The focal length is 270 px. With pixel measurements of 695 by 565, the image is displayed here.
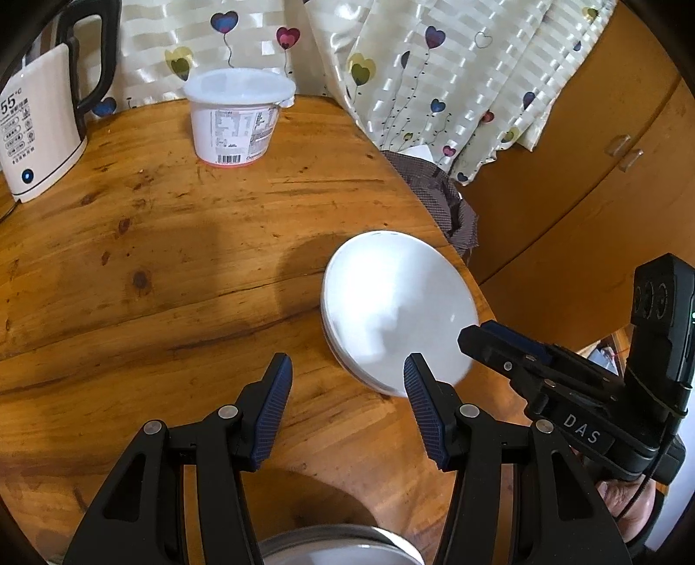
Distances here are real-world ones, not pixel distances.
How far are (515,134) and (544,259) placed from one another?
1.322ft

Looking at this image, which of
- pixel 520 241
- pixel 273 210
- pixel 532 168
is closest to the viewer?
pixel 273 210

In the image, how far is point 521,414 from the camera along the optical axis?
0.22 metres

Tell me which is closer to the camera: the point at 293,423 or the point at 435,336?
the point at 293,423

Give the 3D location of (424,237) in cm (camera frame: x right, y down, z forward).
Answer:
(9.0, -6.2, 29.2)

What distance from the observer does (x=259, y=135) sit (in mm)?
228

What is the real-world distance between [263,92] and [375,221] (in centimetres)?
17.7

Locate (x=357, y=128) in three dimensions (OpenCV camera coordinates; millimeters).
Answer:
(20, -270, 384)

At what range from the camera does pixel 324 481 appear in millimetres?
145

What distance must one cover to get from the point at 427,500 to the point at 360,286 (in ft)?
0.59

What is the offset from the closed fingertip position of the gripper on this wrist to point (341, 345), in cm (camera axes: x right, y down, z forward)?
(-0.2, -0.8, 0.1)

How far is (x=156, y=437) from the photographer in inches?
2.21

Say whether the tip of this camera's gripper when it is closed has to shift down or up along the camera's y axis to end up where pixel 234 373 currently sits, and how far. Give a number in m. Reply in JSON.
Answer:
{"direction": "down", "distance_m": 0.020}

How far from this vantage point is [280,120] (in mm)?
326

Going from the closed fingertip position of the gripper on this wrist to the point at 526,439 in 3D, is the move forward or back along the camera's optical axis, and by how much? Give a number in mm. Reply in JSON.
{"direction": "back", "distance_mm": 71}

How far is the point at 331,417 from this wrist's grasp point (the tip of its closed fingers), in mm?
65

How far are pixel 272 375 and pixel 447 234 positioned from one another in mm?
605

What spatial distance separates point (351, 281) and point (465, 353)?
0.288 feet

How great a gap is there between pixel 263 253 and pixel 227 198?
0.07m

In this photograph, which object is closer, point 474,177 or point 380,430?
point 380,430

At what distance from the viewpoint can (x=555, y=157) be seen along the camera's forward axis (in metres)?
0.54

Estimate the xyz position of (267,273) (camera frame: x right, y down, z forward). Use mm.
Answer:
(-62, -15, 205)

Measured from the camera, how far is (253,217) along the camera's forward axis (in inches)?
8.87

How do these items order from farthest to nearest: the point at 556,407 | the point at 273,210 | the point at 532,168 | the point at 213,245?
the point at 532,168
the point at 273,210
the point at 213,245
the point at 556,407

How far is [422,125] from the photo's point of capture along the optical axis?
665 mm

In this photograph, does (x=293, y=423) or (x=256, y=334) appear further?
(x=256, y=334)

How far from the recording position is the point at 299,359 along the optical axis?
18.2 cm
